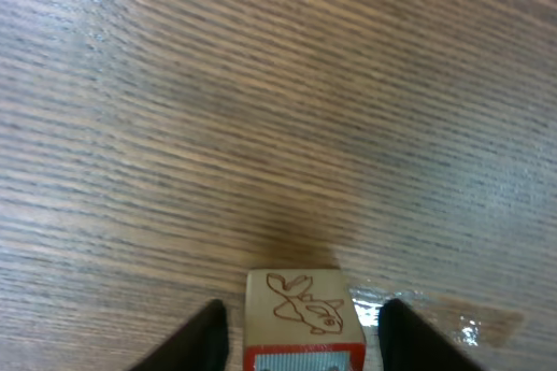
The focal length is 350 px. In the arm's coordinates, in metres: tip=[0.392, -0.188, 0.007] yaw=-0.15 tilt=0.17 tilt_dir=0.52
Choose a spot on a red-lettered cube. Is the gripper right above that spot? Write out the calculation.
Red-lettered cube: pixel (299, 307)
Where the gripper would land: (306, 317)
Offset right in the picture ≈ -0.001 m
Offset up in the picture ≈ 0.003 m
Picture right, in the arm's axes = (cos(yaw), sin(yaw)) = (cos(-0.15), sin(-0.15)) = (0.989, -0.149)
Picture up, in the arm's axes = (-sin(yaw), cos(yaw)) = (0.149, 0.989)
Move = offset right × picture right + offset up × picture up = -0.001 × (0.989, -0.149) + 0.003 × (0.149, 0.989) = (-0.001, 0.003) m
New position = tip + move = (0.392, -0.188) + (-0.001, 0.003) = (0.391, -0.185) m
Distance to move = √((-0.001)² + 0.003²) = 0.003 m
Lined up (within 0.02 m)? 0.003 < 0.02, so yes
